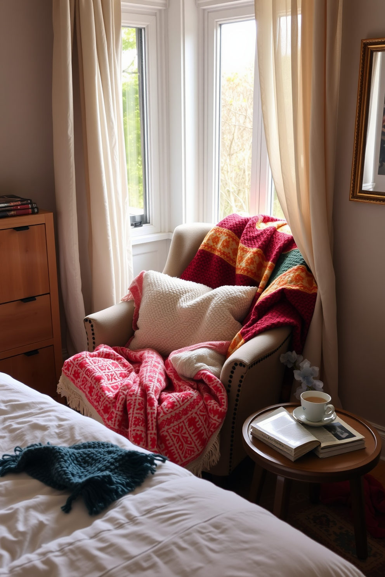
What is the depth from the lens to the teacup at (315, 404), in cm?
176.6
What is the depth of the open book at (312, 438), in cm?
169.9
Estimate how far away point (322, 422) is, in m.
1.768
